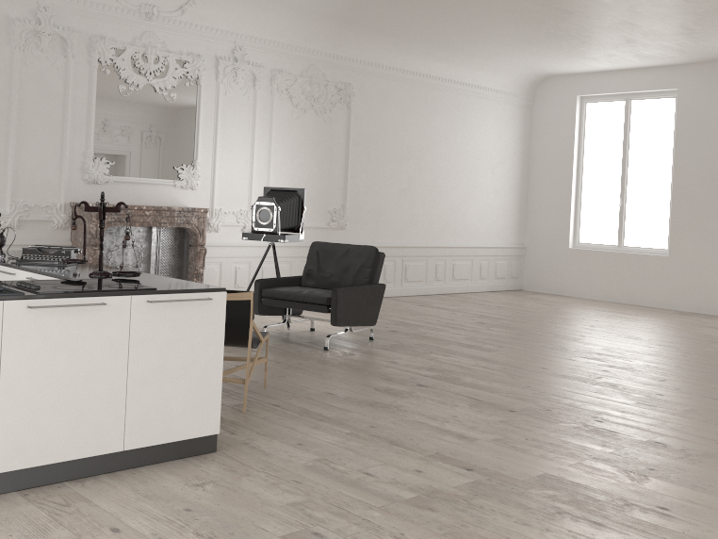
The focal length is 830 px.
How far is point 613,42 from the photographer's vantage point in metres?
11.6

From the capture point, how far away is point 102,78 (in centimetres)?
908

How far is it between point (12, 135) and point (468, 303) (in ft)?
22.5

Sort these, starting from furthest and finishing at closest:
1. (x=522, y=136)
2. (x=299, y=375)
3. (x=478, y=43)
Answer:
1. (x=522, y=136)
2. (x=478, y=43)
3. (x=299, y=375)

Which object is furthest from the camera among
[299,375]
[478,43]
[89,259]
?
[478,43]

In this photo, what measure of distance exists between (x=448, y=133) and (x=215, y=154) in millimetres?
4615

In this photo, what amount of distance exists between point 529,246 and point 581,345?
6188mm

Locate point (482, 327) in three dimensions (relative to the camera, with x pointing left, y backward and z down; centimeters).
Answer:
(-146, -1003, 68)

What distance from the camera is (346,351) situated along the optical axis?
308 inches

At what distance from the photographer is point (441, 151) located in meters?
13.3

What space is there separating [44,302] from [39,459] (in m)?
0.72

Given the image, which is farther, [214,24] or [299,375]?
[214,24]

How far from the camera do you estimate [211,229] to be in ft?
33.7

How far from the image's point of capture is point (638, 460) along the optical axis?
16.1ft

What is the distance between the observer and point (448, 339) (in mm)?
8936

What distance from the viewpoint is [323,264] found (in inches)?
341

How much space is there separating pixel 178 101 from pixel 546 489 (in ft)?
23.1

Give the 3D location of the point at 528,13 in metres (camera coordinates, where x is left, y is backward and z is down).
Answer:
(-2.07, -10.11, -3.13)

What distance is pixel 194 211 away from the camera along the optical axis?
957 centimetres

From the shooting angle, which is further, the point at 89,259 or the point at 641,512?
the point at 89,259

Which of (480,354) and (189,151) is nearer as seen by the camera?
(480,354)

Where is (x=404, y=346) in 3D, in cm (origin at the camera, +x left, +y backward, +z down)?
(-45, -835, 75)

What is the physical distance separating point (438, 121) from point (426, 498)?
9.83 metres
